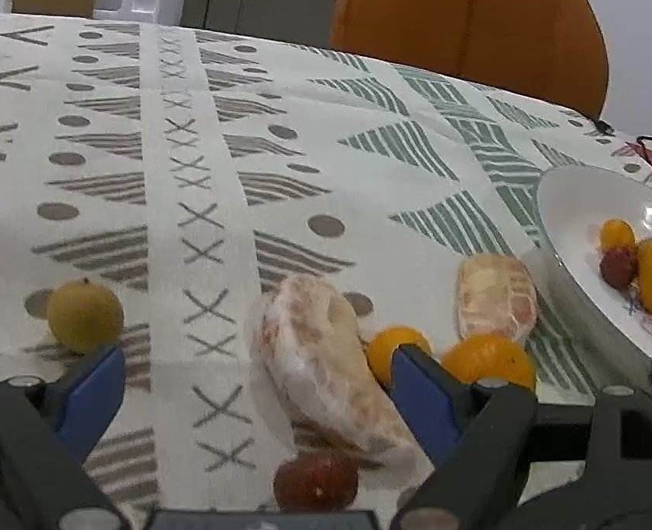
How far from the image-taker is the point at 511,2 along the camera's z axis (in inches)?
30.32

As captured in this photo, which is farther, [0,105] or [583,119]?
[583,119]

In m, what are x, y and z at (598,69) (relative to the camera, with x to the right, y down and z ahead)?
(0.429, -0.288, 0.788)

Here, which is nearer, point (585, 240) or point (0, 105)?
point (0, 105)

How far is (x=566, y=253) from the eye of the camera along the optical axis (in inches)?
12.47

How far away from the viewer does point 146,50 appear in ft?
1.310

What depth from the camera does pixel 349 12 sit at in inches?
24.85

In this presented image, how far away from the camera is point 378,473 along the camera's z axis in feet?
0.624

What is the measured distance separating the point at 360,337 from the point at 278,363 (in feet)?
0.167

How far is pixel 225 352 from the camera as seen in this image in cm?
21.3

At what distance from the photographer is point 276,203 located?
0.280 m

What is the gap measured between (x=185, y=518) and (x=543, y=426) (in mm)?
62

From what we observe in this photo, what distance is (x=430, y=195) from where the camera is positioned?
1.107 ft

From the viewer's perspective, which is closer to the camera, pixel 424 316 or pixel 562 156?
pixel 424 316

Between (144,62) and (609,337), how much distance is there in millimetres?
342

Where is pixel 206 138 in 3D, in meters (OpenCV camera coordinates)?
(-0.067, -0.071, 0.317)

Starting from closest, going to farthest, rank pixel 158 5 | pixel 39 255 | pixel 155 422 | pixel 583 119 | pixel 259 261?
pixel 155 422, pixel 39 255, pixel 259 261, pixel 583 119, pixel 158 5

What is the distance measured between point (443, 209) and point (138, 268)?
18.1 cm

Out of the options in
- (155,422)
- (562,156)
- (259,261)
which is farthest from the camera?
(562,156)

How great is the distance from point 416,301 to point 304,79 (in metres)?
0.225

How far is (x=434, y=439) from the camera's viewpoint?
0.386 feet

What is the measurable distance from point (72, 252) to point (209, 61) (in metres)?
0.240

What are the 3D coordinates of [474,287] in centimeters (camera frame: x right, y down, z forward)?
(7.1, 1.2, 27.2)
